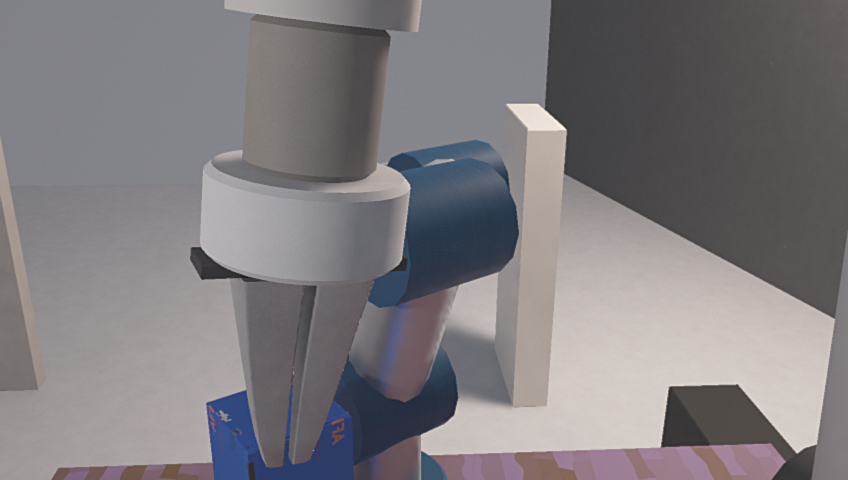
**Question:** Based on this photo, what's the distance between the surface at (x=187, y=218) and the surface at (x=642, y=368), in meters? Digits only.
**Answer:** 2.69

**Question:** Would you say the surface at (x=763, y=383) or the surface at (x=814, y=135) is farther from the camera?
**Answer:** surface at (x=814, y=135)

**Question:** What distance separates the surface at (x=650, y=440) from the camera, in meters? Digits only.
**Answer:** 2.36

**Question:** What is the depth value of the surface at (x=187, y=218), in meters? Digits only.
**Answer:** 4.32

